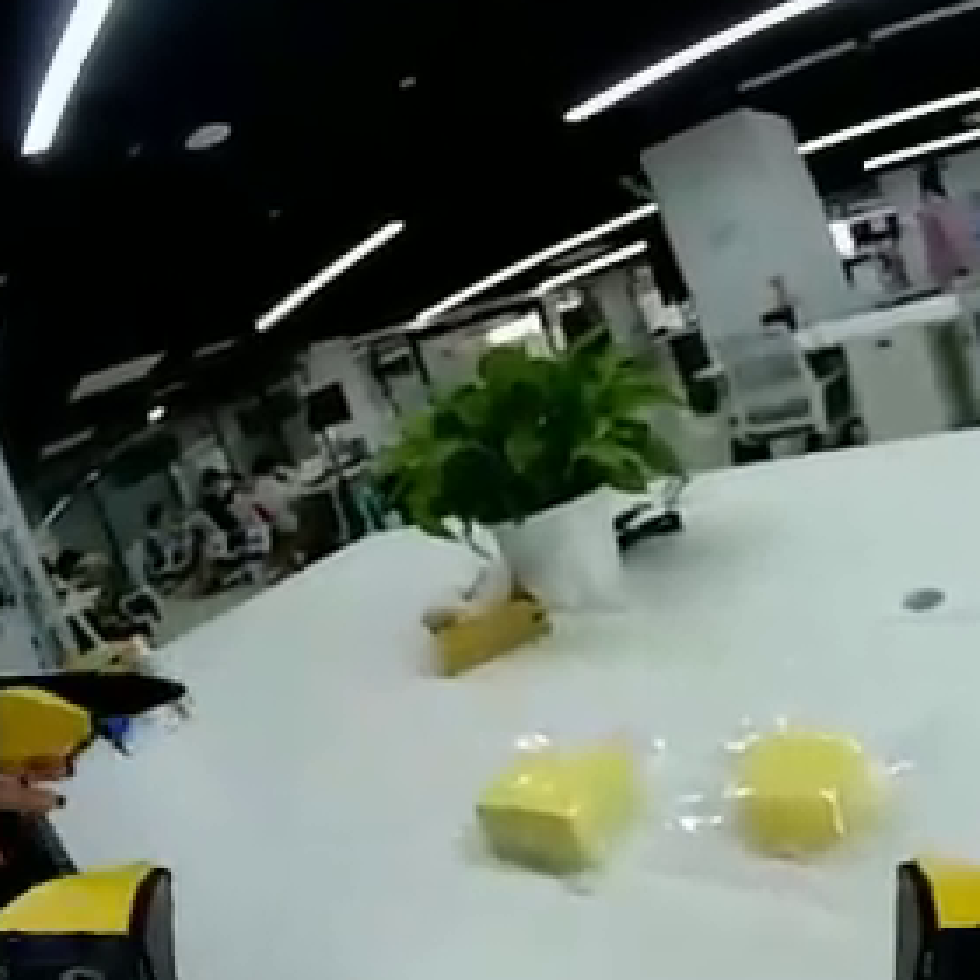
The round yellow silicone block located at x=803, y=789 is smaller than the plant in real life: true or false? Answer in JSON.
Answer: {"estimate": "true"}
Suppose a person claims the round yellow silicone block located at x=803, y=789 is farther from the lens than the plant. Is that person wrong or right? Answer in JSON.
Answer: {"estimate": "wrong"}
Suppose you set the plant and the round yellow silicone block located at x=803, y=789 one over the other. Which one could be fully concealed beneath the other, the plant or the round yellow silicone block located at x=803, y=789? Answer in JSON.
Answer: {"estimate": "the round yellow silicone block"}
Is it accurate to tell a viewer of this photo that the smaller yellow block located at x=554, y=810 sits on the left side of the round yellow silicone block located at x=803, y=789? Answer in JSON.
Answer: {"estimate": "yes"}
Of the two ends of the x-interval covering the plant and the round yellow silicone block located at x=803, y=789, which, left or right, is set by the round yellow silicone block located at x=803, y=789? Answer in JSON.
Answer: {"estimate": "right"}
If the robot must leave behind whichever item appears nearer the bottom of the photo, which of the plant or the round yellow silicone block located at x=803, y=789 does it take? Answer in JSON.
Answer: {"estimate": "the plant"}
